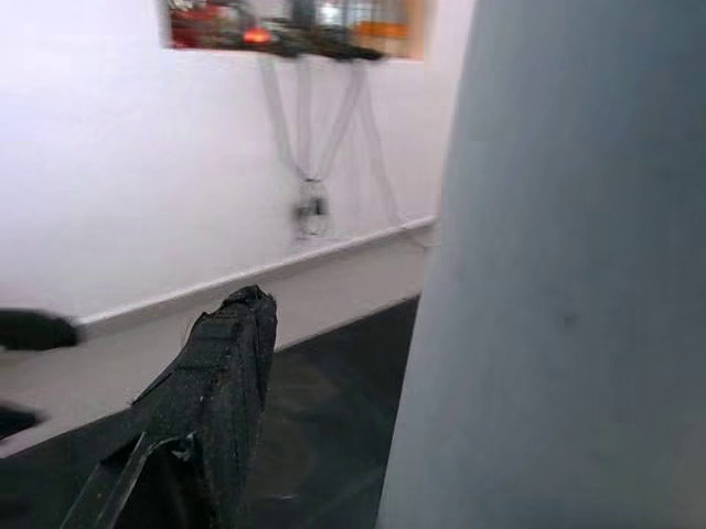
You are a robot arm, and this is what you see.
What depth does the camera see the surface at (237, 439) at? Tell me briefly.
It's roughly 2.9 in from the lens.
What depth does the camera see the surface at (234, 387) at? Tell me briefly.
It's roughly 2.9 in from the lens.
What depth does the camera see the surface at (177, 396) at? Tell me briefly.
It's roughly 2.6 in from the lens.
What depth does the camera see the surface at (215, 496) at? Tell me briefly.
It's roughly 2.5 in from the lens.
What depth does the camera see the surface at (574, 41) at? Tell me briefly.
It's roughly 1.4 in from the lens.
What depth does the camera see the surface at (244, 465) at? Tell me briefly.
It's roughly 2.9 in from the lens.
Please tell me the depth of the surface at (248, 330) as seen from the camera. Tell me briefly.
The camera is 3.4 in from the surface at (248, 330).
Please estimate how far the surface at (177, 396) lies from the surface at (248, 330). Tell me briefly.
I get 0.9 in.
